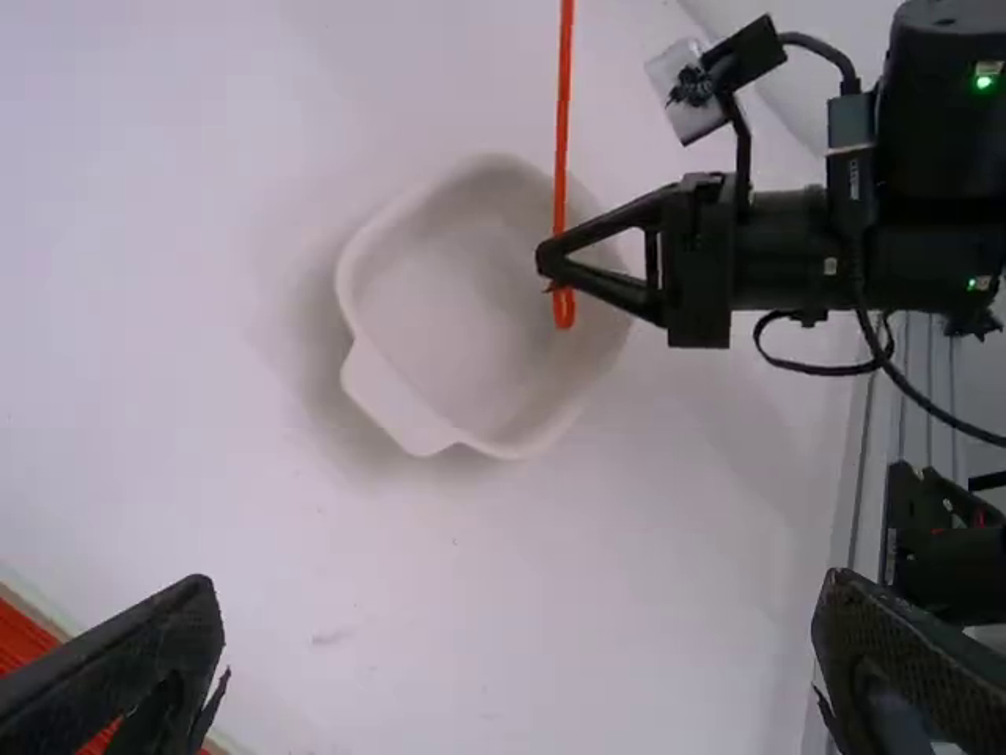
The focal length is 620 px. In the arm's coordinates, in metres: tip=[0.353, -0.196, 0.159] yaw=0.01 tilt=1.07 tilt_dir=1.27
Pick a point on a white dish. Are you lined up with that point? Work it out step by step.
White dish: pixel (442, 337)
Spot straight below the gripper: (275, 688)
Offset right in the picture ≈ 0.056 m
Offset up in the picture ≈ 0.182 m
Picture right, in the arm's axes = (cos(yaw), sin(yaw)) = (cos(0.01), sin(0.01)) = (1.000, 0.010)
Picture up, in the arm's axes = (-sin(yaw), cos(yaw)) = (-0.010, 1.000)
Move = offset right · picture right + offset up · picture up = 0.056 · (1.000, 0.010) + 0.182 · (-0.010, 1.000) = (0.054, 0.183) m
New position = tip + move = (0.353, -0.196) + (0.054, 0.183) = (0.407, -0.013) m
Distance to move = √(0.054² + 0.183²) = 0.191 m
Lined up (within 0.02 m)? 0.191 ≥ 0.02, so no
